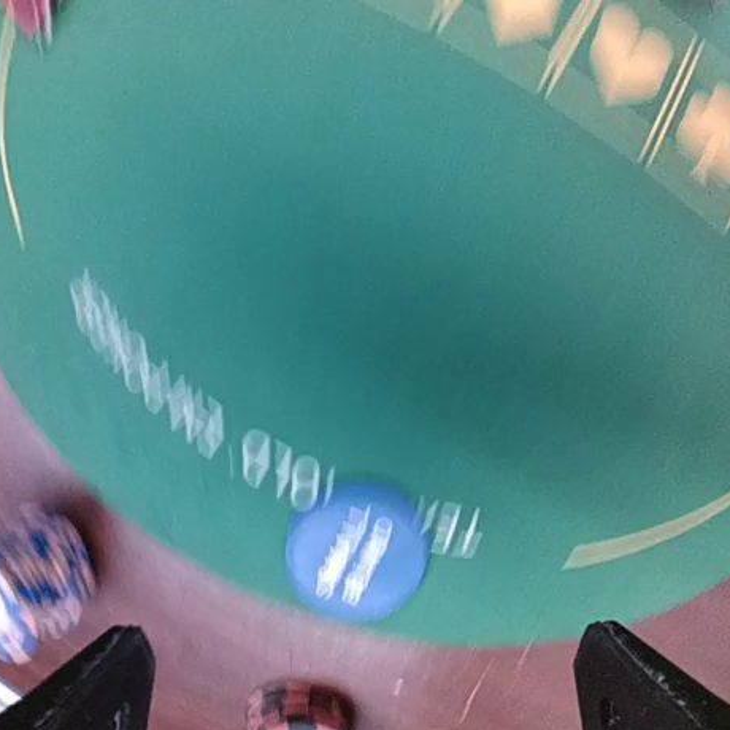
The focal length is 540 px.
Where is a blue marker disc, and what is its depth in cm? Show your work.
Location: (357, 551)
Edge pixels: (286, 553), (429, 553)
Size in the image = 429 − 286 = 143 px
True size ≈ 4.7 cm
Distance from the camera = focal length × true size / size in the image = 540 × 4.7 / 143 = 17.7 cm
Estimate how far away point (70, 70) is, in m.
0.152
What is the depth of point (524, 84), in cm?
15.4
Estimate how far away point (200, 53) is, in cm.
15.2
